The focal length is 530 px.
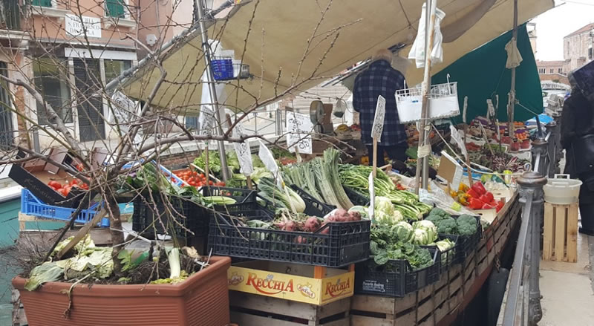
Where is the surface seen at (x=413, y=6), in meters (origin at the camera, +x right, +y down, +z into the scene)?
(1.77, -2.37, 8.05)

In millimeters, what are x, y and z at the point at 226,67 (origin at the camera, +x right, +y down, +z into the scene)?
(-838, -1123, 6273)

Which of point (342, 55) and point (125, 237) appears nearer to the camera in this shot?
point (125, 237)

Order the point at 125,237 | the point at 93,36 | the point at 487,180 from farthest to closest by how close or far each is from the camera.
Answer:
the point at 93,36
the point at 487,180
the point at 125,237

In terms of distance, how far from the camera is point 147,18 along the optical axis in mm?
26234

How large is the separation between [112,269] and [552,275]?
14.7 ft

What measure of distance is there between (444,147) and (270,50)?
3820 mm

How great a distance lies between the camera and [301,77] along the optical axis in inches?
377

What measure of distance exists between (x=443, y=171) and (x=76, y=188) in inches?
157

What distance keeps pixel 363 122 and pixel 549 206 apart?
11.7ft

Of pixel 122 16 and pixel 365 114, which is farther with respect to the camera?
pixel 365 114

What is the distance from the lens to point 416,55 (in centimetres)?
550

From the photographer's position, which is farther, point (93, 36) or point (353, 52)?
point (93, 36)

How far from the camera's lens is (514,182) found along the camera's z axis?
7375 millimetres

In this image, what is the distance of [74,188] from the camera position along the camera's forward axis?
4648 mm

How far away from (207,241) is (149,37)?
2276 cm

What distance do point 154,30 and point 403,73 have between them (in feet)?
56.1

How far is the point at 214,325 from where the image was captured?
315 cm

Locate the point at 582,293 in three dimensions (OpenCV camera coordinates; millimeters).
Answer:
(2729, 1249, 5074)

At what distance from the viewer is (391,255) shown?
11.6 feet

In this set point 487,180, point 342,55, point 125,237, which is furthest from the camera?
point 342,55

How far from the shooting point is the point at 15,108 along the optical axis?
2910mm

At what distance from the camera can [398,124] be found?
850cm
